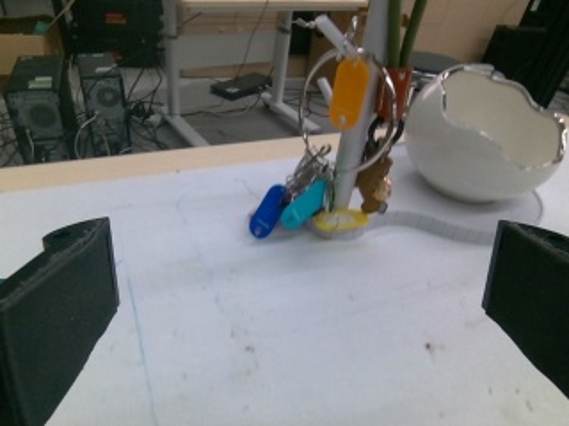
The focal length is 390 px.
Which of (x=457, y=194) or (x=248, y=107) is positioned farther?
(x=248, y=107)

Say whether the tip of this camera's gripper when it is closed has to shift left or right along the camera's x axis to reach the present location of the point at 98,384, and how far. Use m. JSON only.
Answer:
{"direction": "left", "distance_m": 0.103}

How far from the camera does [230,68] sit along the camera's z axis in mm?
2414

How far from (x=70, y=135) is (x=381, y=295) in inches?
55.85

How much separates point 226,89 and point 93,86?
94.7 cm

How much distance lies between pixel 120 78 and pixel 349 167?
1410mm

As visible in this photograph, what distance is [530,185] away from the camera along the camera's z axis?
1.090ft

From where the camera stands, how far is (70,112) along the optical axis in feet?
4.569

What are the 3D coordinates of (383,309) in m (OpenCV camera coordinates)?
(0.067, 0.067, 0.270)

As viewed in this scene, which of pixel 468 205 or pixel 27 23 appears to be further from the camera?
pixel 27 23

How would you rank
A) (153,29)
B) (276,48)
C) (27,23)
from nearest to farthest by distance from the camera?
(276,48) → (27,23) → (153,29)

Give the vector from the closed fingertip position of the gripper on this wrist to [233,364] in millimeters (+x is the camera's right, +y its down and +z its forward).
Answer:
(-33, 82, 108)

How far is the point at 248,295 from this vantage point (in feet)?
0.866

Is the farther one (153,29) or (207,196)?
(153,29)

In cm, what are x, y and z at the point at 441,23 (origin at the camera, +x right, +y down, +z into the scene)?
(110.0, -133.0, 275.4)

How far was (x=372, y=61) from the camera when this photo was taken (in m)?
0.252

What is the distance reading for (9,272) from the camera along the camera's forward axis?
25.0cm

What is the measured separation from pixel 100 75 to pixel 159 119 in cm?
45.2

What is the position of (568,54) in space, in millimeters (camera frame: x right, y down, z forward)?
(851, -479, 1205)

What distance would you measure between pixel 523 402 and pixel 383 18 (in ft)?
0.790

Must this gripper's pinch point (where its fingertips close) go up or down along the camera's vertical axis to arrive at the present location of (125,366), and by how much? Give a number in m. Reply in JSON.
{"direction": "down", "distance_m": 0.080}

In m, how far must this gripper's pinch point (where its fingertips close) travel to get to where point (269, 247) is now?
0.194

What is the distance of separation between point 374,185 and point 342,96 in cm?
7.9

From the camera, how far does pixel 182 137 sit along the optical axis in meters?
1.755

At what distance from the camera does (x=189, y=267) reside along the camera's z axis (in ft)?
0.908

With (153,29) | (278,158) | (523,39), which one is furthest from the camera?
(523,39)

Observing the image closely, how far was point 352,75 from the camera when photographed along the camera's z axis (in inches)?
9.97
